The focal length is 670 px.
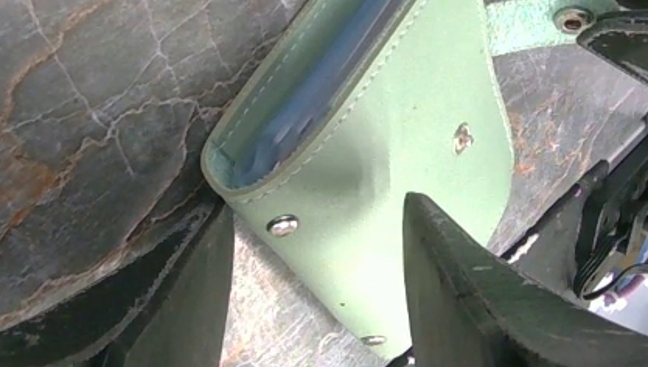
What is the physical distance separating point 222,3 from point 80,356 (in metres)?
0.082

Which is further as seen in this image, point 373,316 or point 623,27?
point 373,316

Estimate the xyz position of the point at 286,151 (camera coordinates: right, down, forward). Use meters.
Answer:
(-0.008, -0.007, 0.149)

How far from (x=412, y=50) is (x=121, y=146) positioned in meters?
0.066

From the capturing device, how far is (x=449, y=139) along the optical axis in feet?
0.583

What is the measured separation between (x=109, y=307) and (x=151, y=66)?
0.173ft

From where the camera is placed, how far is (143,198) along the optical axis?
5.33 inches

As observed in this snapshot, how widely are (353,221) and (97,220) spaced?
0.058 meters

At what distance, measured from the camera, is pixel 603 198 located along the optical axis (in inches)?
13.96

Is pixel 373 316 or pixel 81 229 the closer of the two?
pixel 81 229

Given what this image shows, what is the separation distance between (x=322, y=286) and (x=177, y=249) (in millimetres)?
71

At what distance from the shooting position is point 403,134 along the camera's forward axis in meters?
0.158

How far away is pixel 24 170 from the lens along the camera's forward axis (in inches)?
4.48

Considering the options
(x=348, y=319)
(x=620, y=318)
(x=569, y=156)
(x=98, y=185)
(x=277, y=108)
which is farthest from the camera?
(x=620, y=318)

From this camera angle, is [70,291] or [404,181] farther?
[404,181]

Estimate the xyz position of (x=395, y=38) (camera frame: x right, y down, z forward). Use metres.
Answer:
(0.015, -0.031, 0.141)

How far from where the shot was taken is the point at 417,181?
0.172 meters

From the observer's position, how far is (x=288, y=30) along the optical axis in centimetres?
14.7

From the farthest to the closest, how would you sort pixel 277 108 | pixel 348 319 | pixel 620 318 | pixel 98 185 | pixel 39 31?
pixel 620 318
pixel 348 319
pixel 277 108
pixel 98 185
pixel 39 31

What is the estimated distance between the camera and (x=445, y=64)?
0.162 meters

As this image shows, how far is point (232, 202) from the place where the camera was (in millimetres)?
140

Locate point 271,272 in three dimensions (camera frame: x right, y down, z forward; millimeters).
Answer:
(-14, 23, 177)
